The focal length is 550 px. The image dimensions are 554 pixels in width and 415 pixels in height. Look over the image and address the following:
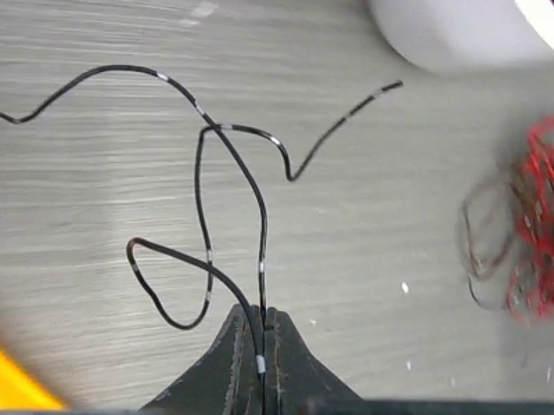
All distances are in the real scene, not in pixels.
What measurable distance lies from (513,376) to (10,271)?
1.325 feet

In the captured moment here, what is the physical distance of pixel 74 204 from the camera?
31.2 centimetres

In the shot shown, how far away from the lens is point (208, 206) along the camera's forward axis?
1.131 feet

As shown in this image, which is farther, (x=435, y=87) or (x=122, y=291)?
(x=435, y=87)

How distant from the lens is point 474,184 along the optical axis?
0.43 meters

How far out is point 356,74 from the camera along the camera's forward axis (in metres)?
0.39

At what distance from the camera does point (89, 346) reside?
318mm

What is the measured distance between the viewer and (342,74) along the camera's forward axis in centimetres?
38.0

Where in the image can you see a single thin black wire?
[263,222]

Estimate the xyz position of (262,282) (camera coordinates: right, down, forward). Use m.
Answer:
(-0.010, 0.051, 0.362)

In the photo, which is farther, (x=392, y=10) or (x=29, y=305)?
(x=392, y=10)

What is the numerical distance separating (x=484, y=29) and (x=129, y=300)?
0.25 metres

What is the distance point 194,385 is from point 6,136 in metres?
0.26

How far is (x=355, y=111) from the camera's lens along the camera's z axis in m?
0.39

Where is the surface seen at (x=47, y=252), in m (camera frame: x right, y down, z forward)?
(-0.131, 0.026, 0.308)

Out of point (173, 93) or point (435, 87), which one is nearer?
point (173, 93)

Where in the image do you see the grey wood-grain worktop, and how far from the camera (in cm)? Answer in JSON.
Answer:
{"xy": [78, 0], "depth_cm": 31.1}

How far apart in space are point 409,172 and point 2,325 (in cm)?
29.0

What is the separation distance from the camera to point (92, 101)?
0.32m
